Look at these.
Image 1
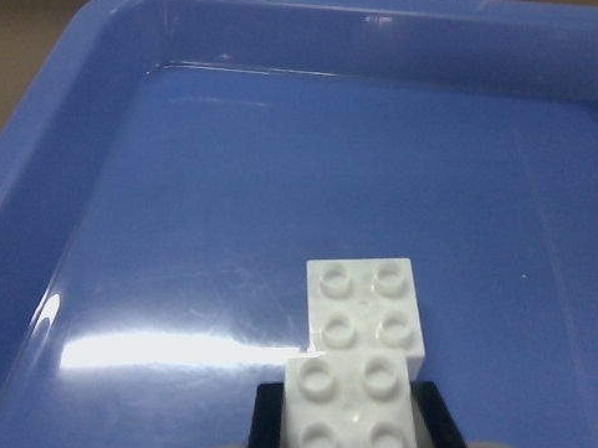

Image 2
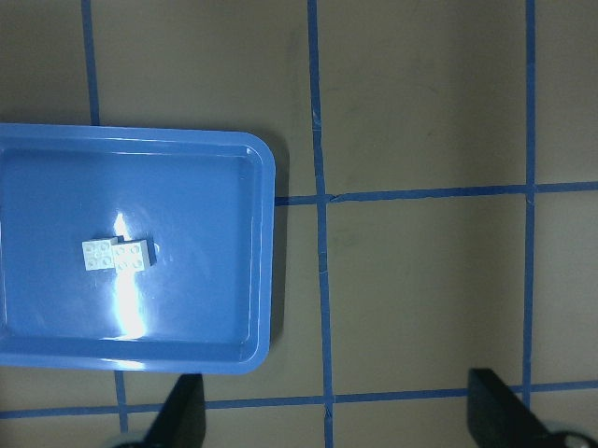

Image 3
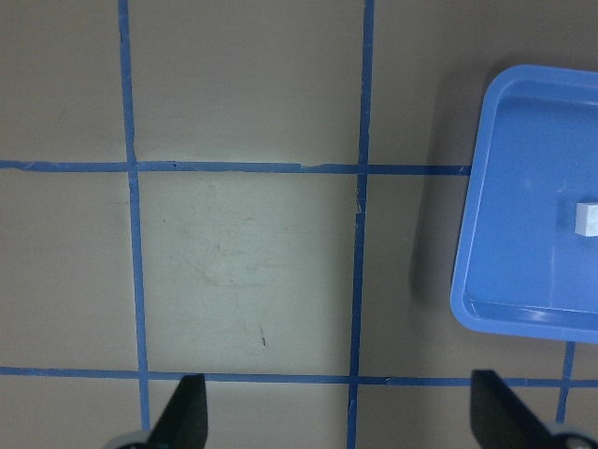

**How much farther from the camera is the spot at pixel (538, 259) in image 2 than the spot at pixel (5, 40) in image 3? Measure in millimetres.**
71 mm

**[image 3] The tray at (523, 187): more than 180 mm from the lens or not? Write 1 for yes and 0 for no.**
1

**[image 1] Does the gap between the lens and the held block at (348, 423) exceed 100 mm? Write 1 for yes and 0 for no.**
1

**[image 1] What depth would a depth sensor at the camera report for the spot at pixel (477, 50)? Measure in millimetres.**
238 mm

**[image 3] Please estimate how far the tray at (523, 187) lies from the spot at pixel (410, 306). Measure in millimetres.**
171 mm

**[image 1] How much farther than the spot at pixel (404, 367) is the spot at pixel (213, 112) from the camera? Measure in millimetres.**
92 mm

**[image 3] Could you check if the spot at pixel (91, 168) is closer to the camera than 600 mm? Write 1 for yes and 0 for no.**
1

